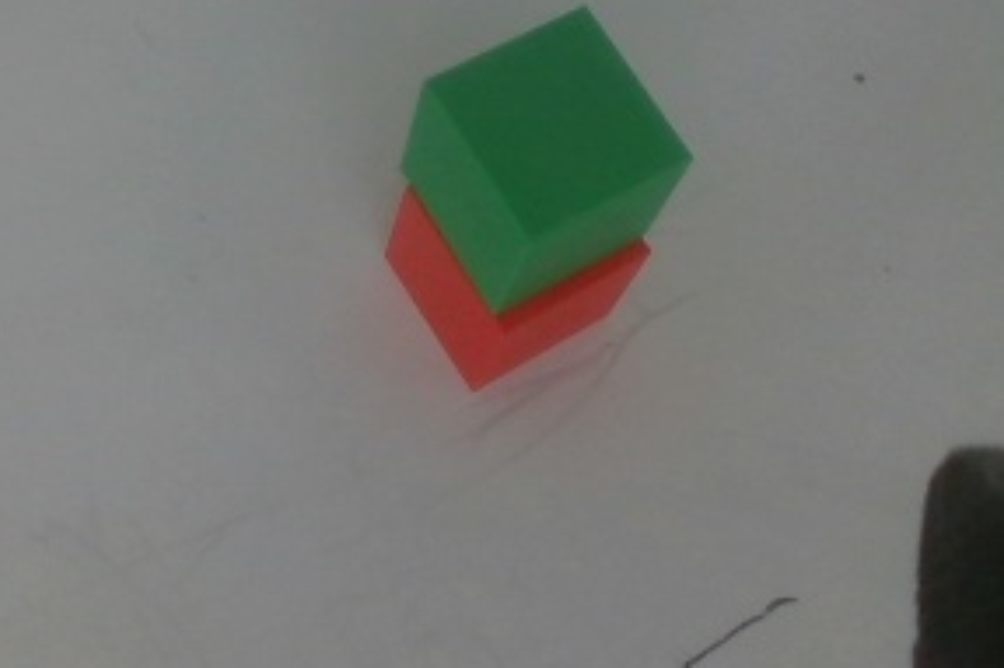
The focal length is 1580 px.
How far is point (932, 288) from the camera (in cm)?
49.8
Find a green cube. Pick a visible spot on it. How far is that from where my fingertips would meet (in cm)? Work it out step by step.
Where the fingertips would meet: pixel (454, 602), depth ~ 11.9 cm
Green cube: pixel (547, 155), depth ~ 37.9 cm
Ahead = object depth - fingertip depth = 37.9 - 11.9 = 26.0 cm
Right of the fingertips ~ 3.1 cm
Down from the fingertips ~ -3.9 cm
Straight-line distance = sqrt(ahead**2 + right**2 + down**2) = sqrt(26.0**2 + 3.1**2 + (-3.9)**2) = 26.5 cm
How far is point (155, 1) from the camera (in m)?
0.530
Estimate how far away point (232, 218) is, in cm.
49.1
